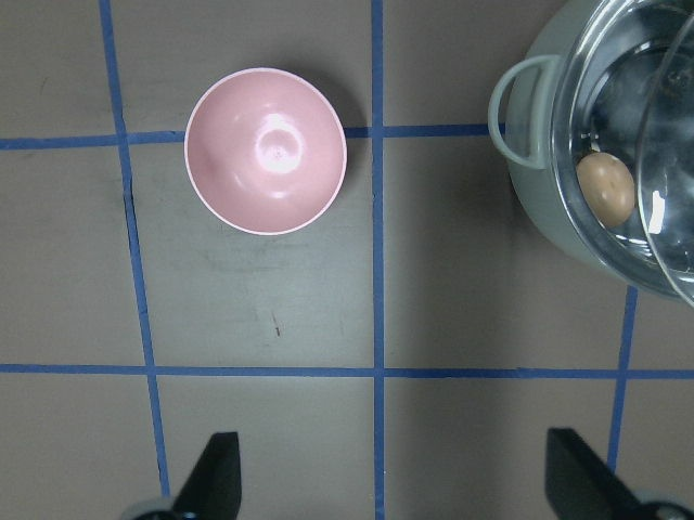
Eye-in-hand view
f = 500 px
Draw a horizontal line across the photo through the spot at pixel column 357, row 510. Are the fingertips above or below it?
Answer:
Above.
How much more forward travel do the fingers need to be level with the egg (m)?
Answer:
0.229 m.
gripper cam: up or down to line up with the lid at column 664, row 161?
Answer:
Up.
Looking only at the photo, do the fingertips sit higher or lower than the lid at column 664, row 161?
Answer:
Lower.
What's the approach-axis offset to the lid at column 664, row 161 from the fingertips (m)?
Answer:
0.256 m.
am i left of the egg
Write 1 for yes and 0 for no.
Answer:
1
